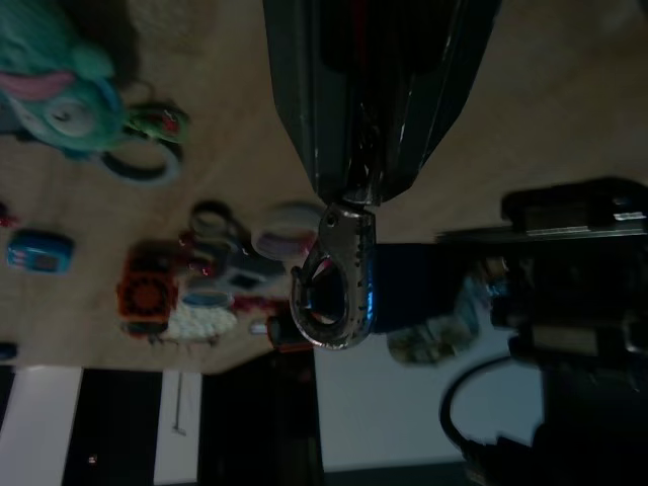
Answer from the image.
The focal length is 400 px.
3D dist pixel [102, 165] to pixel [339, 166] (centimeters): 32.0
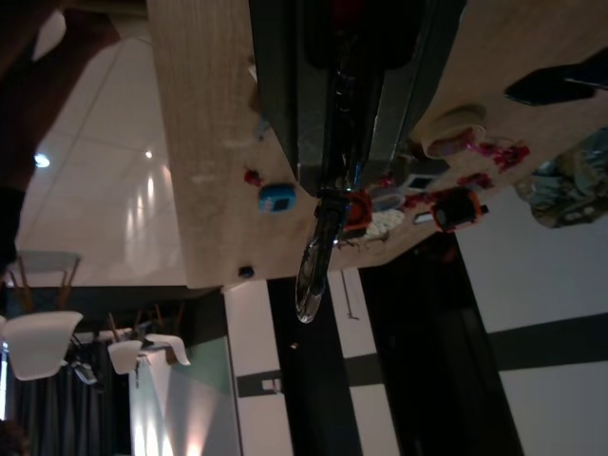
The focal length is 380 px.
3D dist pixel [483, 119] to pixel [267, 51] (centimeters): 54.5
